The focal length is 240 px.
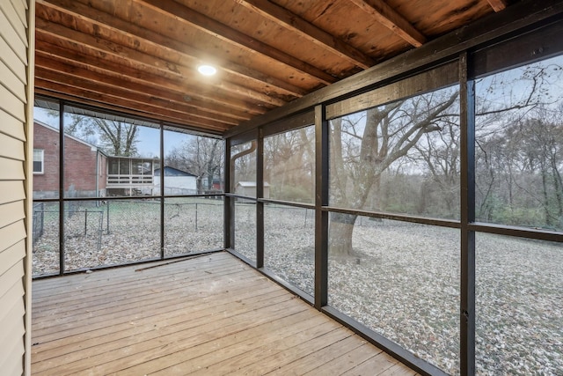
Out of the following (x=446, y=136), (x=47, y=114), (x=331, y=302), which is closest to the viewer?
(x=446, y=136)

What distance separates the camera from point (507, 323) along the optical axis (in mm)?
1699

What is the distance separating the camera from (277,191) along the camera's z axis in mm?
3715

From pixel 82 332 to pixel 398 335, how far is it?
3.00 metres

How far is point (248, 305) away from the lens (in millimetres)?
2822

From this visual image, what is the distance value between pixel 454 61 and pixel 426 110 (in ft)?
1.29

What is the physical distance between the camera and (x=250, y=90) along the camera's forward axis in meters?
2.76

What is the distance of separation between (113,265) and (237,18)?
4.08 m

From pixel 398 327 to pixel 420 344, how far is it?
243 millimetres

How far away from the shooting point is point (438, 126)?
1.92 m

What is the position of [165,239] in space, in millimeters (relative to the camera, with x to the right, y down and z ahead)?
(-2147, 963, 4453)

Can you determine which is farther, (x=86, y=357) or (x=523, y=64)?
(x=86, y=357)

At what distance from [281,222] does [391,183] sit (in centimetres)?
203

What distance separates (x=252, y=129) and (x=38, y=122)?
119 inches

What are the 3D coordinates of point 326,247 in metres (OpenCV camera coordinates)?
(0.53, 0.70, 2.79)

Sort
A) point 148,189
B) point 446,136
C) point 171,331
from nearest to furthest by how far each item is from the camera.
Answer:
point 446,136 → point 171,331 → point 148,189

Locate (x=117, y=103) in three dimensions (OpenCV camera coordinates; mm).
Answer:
(-2302, -1185, 3367)

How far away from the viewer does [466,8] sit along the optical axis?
1.44 m

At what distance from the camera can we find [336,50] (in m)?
1.83

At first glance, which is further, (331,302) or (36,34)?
(331,302)

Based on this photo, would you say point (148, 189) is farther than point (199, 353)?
Yes

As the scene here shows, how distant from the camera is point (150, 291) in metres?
3.13

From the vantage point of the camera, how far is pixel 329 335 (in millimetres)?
2305
